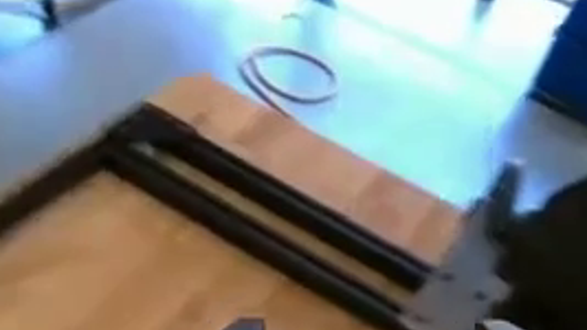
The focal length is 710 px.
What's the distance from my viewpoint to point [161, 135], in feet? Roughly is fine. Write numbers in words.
two feet
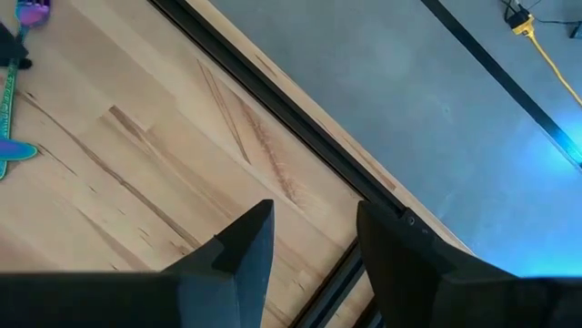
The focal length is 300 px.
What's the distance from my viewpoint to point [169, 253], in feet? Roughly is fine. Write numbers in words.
one foot
